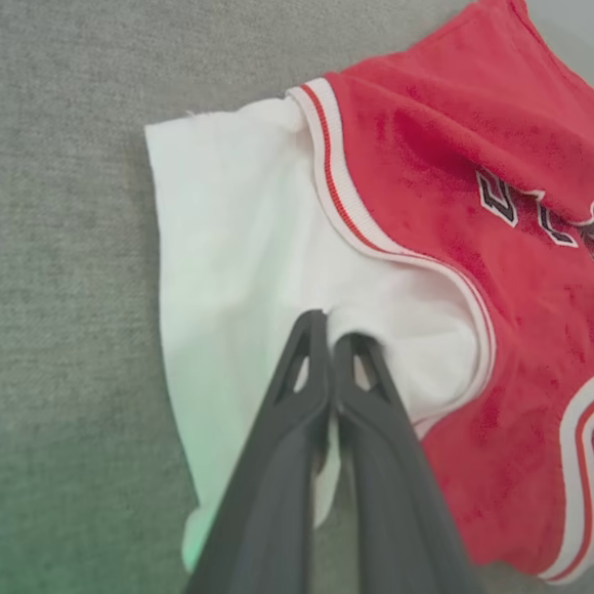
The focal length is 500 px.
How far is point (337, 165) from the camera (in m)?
0.167
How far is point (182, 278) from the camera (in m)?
0.129
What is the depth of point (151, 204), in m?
0.135
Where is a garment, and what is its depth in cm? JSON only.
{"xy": [425, 198], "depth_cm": 19.2}
